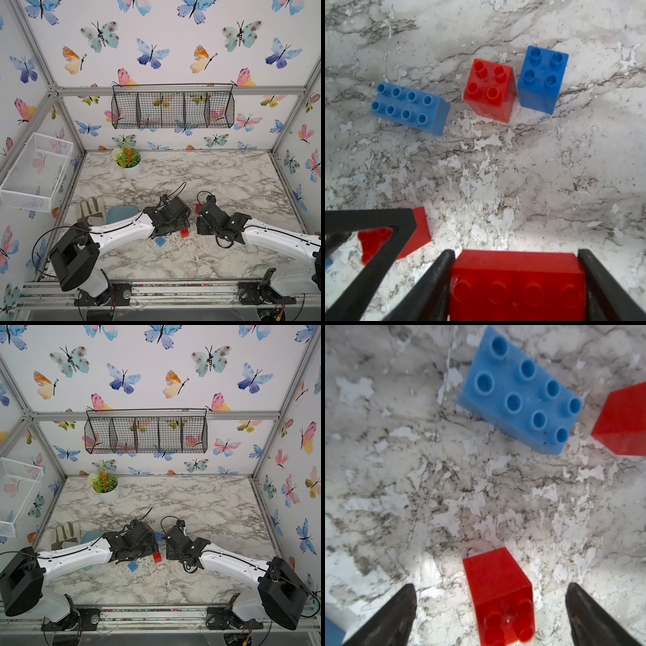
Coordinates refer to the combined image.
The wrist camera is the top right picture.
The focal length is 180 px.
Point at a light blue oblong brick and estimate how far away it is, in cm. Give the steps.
Position in the image: (409, 109)
Endpoints: (376, 97), (446, 117)
Size in pixels = √((446 - 376)² + (117 - 97)²) = 73 px
Actual size ≈ 6.7 cm
Depth = focal length · actual size / size in pixels = 180 · 6.7 / 73 = 16.5 cm
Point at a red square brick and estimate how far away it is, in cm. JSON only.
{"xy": [489, 88], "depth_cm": 13.4}
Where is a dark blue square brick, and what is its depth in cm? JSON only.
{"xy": [543, 78], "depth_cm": 13.5}
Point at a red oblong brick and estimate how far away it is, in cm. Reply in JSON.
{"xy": [517, 280], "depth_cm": 6.6}
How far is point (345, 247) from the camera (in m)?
0.180
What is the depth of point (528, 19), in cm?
18.0
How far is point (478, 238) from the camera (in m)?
0.165
